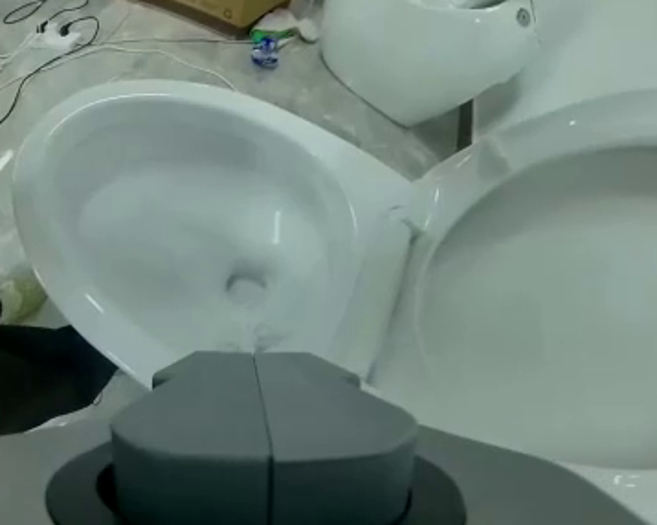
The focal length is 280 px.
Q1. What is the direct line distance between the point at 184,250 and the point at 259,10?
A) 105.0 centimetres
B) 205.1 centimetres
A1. A)

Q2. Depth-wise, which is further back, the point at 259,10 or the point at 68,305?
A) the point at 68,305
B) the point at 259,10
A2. B)

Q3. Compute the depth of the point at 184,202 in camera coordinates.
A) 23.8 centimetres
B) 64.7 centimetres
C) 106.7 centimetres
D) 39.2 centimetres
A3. D)

